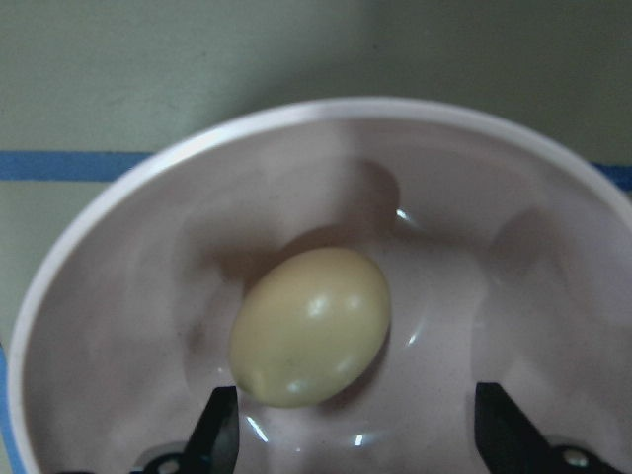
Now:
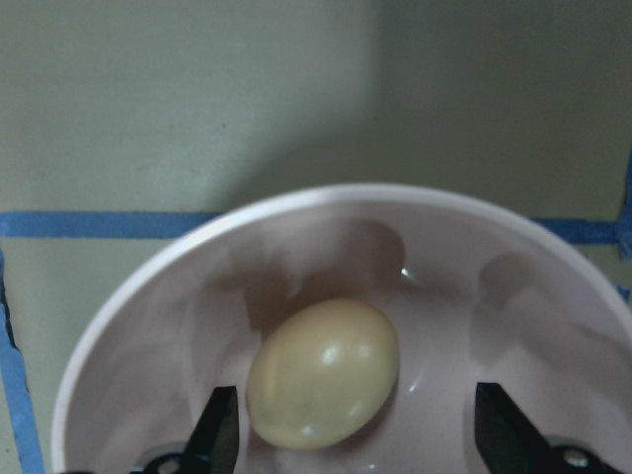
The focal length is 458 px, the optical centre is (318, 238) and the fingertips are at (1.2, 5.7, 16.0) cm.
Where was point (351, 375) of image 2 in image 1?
[339, 329]
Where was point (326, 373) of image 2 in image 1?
[312, 327]
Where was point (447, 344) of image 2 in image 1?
[448, 296]
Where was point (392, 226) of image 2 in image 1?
[392, 164]
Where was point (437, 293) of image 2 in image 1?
[441, 242]
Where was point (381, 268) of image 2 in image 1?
[378, 214]
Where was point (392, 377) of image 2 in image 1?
[384, 330]
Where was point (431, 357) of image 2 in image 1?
[430, 310]
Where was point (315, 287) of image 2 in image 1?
[307, 235]
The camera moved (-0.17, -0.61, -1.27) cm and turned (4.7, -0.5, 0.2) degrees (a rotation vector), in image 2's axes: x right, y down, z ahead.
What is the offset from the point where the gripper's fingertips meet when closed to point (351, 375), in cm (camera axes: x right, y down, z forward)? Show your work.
Same point in image 1: (339, 329)
Lens distortion: small
With the camera's turn undone = (339, 329) rotated by (-4.7, 0.5, -0.2) degrees = (344, 369)
Parallax in x = 344 - 351 = -7 px, too small to triangulate
Estimated depth: about 14.2 cm
Right of the camera = (x - centre x) * depth / focal length = (351 - 318) * 14.2 / 458 = 1.0 cm
Down from the camera = (y - centre y) * depth / focal length = (375 - 238) * 14.2 / 458 = 4.2 cm
From the fingertips = (right, down, depth) - fingertips = (1.0, 4.2, 14.2) - (1.2, 5.7, 16.0) = (-0.2, -1.5, -1.8) cm
Would closing now pinch that exact spot? maybe
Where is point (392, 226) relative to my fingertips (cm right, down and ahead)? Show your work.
Same point in image 1: (392, 164)
Lens distortion: small
With the camera's turn undone = (392, 164) rotated by (-4.7, 0.5, -0.2) degrees = (395, 202)
Parallax in y = 202 - 226 = -24 px
Pixels from centre = 202 - 238 = -36 px
Depth = (focal length * move down - pixels from centre * move ahead) / parallax = (458 * (-0.61) - (-36) * (-1.27)) / (-24) = (-279.38 - 45.72) / (-24) = -325.1 / (-24) = 13.5 cm
Right of the camera = (x - centre x) * depth / focal length = (392 - 318) * 13.5 / 458 = 2.2 cm
Down from the camera = (y - centre y) * depth / focal length = (226 - 238) * 13.5 / 458 = -0.4 cm
From the fingertips = (right, down, depth) - fingertips = (2.2, -0.4, 13.5) - (1.2, 5.7, 16.0) = (1.0, -6.1, -2.5) cm
Would closing now pinch that exact spot? no
